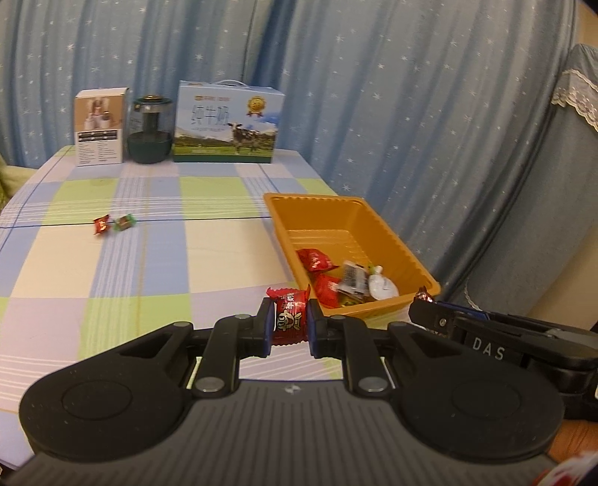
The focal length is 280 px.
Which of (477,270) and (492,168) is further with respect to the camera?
(477,270)

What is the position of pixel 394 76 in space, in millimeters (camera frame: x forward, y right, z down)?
(799, 351, -551)

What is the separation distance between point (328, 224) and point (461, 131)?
0.820 meters

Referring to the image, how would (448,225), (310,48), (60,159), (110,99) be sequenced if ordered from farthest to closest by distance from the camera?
1. (448,225)
2. (310,48)
3. (60,159)
4. (110,99)

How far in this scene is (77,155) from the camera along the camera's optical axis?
0.530 meters

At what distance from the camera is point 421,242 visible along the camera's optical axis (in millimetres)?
1200

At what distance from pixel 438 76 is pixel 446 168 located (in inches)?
15.28

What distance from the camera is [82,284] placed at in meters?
0.308

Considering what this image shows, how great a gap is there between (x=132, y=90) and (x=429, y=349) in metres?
1.062

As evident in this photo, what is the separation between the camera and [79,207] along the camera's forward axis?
42.8 centimetres

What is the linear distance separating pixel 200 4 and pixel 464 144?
44.17 inches

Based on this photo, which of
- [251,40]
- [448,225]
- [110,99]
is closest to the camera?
[110,99]

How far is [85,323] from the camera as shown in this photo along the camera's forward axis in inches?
10.52

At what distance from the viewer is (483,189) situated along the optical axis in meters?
0.995

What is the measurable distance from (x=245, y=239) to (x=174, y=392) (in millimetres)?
430

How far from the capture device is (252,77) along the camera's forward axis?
0.771 m

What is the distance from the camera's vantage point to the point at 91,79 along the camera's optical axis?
0.711m

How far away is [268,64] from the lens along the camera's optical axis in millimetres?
802

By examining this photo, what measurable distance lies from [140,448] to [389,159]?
1127mm

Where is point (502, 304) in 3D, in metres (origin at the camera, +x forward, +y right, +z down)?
(0.960, 0.937, 0.300)

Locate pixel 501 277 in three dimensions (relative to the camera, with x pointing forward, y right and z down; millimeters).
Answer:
(956, 910, 176)

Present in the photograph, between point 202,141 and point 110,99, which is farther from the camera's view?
point 202,141

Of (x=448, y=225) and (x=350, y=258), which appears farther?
(x=448, y=225)
